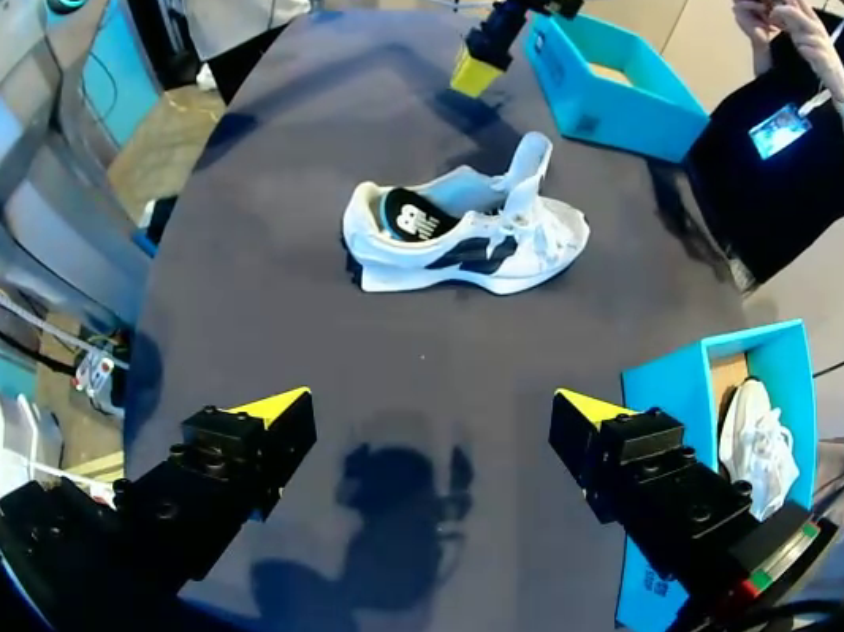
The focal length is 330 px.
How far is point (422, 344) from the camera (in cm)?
35.5
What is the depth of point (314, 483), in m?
0.278
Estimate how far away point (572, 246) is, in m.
0.365
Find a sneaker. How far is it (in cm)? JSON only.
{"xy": [460, 241], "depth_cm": 31.3}
